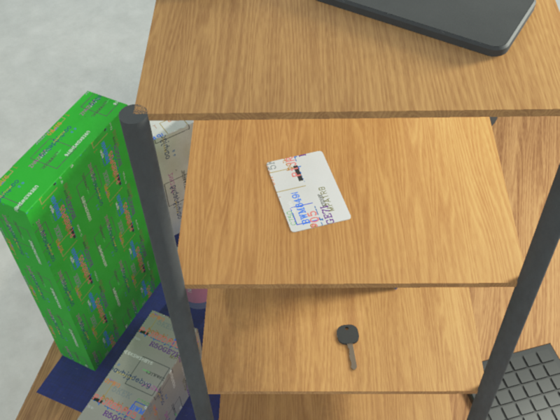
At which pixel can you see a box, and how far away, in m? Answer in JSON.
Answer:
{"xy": [80, 229], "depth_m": 0.853}

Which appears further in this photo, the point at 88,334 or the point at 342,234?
the point at 88,334

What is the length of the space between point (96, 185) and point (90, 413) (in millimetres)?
254

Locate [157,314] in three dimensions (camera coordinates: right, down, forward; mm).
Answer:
(-150, 128, 937)

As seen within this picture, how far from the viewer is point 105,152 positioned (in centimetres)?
84.6

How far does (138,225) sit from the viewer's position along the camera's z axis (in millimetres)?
972

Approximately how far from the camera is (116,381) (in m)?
0.880

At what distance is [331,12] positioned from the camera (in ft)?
1.778

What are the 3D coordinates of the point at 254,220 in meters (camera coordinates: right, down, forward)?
(-0.022, 0.009, 0.663)

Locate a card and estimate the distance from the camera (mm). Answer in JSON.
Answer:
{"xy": [307, 191], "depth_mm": 682}

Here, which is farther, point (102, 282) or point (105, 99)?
point (102, 282)

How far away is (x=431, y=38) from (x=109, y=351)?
66.9cm

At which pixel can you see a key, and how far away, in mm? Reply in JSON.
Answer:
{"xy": [348, 340], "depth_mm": 794}

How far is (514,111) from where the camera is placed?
0.473m

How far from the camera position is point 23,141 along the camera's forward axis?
2.248 m

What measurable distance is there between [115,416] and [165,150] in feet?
1.148

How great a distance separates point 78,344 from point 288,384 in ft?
1.054

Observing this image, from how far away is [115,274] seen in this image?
95.9cm

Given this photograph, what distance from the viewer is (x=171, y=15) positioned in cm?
54.5
